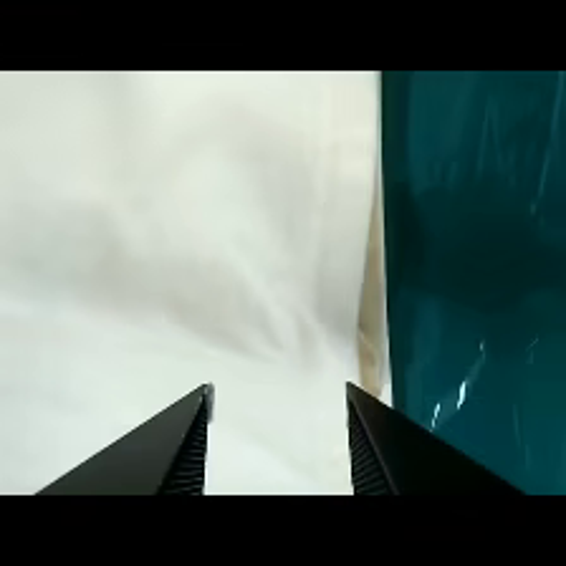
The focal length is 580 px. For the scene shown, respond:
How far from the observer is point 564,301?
0.598ft

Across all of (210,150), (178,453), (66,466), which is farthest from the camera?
(66,466)

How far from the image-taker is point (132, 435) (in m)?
0.13

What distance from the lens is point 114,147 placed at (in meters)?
0.21

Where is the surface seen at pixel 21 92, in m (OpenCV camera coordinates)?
(-0.080, -0.079, 0.207)

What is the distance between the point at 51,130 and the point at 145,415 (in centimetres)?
12.3

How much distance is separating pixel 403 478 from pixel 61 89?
6.69 inches

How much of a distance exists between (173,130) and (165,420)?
10.6cm

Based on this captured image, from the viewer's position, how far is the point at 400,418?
0.468ft

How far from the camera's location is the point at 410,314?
0.653 feet

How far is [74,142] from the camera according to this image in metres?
0.21

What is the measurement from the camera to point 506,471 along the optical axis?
0.21 meters

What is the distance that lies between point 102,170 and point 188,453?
0.12 m

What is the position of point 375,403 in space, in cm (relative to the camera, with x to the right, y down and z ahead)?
(3.4, 2.3, 15.3)

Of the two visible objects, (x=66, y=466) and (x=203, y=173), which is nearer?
(x=203, y=173)

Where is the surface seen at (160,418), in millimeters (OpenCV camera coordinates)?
(-21, 25, 140)

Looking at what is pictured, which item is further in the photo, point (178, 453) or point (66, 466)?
point (66, 466)

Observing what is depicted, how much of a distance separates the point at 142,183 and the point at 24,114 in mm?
50

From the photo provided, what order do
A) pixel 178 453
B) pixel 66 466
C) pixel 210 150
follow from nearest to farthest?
pixel 178 453 < pixel 210 150 < pixel 66 466

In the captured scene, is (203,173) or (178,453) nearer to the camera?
(178,453)

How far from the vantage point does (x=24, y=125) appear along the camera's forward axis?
0.697 ft

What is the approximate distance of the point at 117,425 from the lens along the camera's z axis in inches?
10.36

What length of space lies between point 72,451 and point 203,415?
0.502 feet
